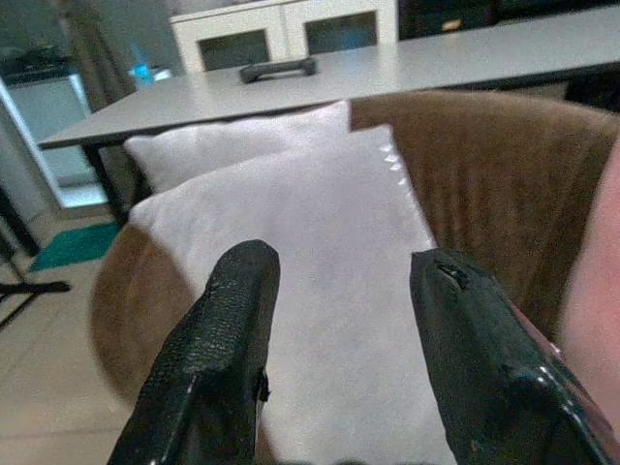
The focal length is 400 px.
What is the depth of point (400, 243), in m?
0.378
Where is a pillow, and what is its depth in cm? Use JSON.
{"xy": [172, 157], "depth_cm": 45.0}
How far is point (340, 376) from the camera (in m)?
0.340
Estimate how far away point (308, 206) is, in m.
0.356
